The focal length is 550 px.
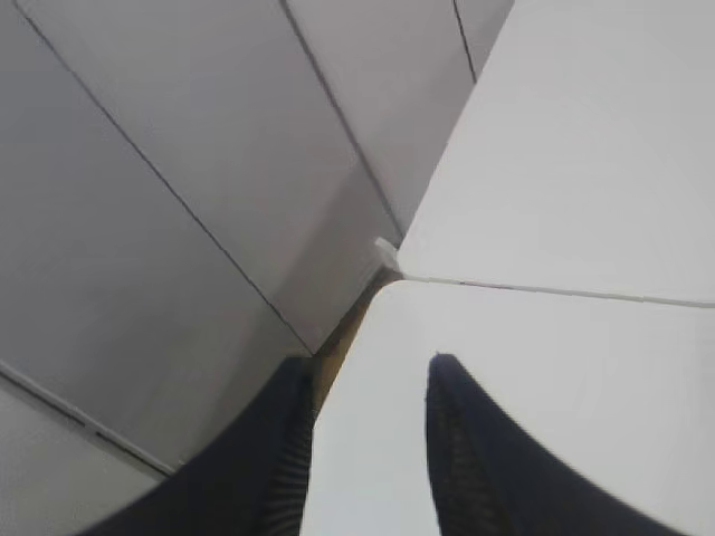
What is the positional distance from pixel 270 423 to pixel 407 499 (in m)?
0.32

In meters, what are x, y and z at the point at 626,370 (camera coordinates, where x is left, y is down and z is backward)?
(-0.177, 0.081, -0.367)

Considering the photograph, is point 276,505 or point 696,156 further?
point 696,156

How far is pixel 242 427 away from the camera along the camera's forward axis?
87mm

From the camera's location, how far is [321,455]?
417 millimetres

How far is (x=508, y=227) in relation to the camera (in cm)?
48.0

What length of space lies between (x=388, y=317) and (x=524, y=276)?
12.2cm

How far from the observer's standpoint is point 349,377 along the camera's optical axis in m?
0.46

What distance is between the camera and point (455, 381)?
0.10m

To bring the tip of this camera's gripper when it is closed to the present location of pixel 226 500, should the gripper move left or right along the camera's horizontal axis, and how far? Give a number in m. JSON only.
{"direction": "left", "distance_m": 0.018}

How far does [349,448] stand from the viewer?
1.370 ft

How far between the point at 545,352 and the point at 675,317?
87 mm

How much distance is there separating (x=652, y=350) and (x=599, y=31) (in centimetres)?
38.7

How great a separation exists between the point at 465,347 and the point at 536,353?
0.176 feet

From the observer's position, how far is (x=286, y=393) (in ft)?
0.32

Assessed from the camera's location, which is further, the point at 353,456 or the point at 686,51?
the point at 686,51

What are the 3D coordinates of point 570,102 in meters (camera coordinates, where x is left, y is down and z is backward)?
(-0.209, -0.145, -0.547)

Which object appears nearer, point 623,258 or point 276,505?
point 276,505

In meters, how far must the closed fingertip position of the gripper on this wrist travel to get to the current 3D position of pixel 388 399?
0.32

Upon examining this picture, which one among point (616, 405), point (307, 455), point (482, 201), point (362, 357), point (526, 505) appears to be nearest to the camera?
point (526, 505)

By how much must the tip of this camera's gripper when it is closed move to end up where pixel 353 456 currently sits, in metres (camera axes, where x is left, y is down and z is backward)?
(0.006, 0.124, -0.292)

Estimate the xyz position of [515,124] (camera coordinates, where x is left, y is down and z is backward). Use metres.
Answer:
(-0.160, -0.127, -0.563)

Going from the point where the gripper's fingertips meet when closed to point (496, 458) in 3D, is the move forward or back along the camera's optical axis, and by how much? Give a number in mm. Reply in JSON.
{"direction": "back", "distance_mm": 43}

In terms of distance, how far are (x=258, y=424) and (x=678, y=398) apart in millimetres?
338

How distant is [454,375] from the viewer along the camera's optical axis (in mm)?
107

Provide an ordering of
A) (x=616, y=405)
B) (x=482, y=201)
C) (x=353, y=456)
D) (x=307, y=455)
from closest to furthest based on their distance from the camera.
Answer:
(x=307, y=455) < (x=616, y=405) < (x=353, y=456) < (x=482, y=201)

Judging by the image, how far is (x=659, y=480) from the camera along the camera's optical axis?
1.034 feet
